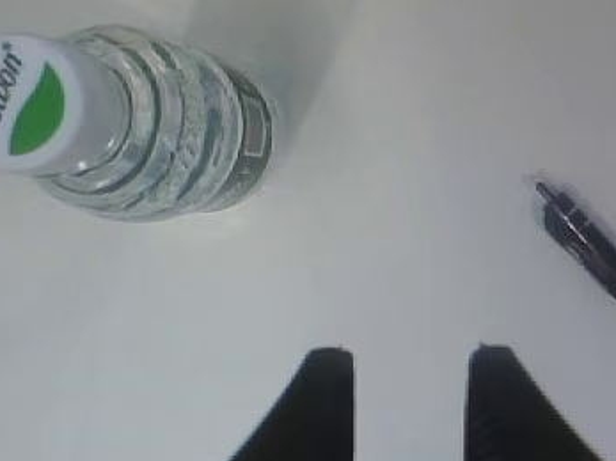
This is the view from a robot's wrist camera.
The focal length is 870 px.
the point at column 242, row 318 z-depth	379 millimeters.
the point at column 368, row 70 z distance from camera	364 millimeters.
the point at column 341, row 218 observed depth	370 millimeters.
the point at column 235, row 314 → the point at column 304, row 169 length	69 millimeters.
measured depth of the point at column 173, row 279	383 millimeters.
depth reading for the point at column 375, row 23	362 millimeters.
range to the point at column 235, row 314	379 millimeters.
camera range to the point at column 304, row 169	371 millimeters.
